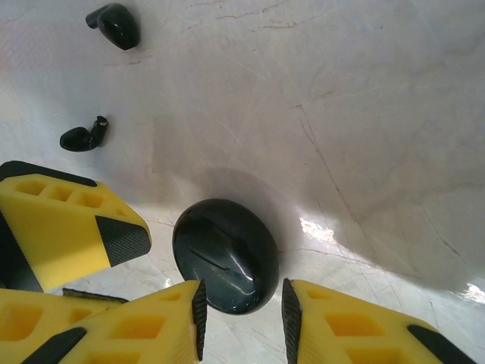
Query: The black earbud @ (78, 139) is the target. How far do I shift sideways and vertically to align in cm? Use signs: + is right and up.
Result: (-9.1, 2.1)
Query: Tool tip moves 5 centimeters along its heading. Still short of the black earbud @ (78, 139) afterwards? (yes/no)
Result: yes
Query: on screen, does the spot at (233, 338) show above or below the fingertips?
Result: below
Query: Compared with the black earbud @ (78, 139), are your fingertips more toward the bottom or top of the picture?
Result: bottom
